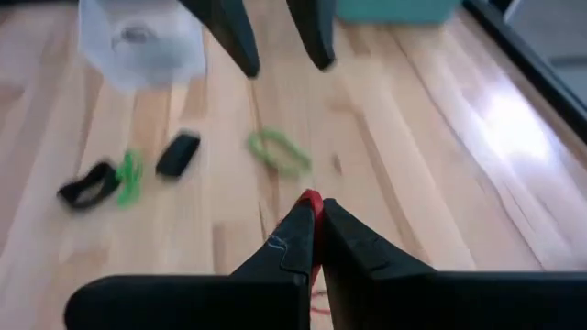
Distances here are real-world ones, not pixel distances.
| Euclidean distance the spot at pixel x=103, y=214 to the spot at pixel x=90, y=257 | 39 millimetres. |
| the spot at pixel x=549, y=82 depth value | 352 millimetres. |
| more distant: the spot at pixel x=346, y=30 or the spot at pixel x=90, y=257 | The spot at pixel x=346, y=30. |
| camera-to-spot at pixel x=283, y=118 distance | 338 millimetres. |
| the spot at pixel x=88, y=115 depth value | 337 millimetres. |
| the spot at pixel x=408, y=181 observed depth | 294 millimetres. |
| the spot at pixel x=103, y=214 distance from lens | 271 millimetres. |
